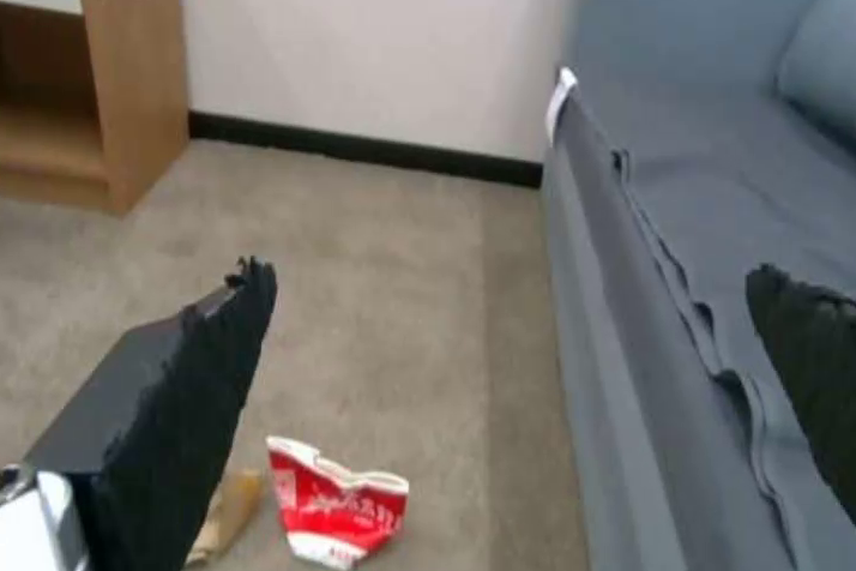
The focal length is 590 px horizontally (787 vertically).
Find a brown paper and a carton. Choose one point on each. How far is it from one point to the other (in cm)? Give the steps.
Brown paper: at (227, 511), depth ≈ 65.7 cm
Carton: at (335, 502), depth ≈ 66.8 cm
Offset in the image plane ≈ 11.9 cm
Depth offset = 66.8 - 65.7 = 1.1 cm
Distance = √(offset in the image plane² + depth offset²) = √(11.9² + 1.1²) = 12.0 cm
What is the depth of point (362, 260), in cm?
109.3
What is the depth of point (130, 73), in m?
1.07
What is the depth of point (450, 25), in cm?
126.8
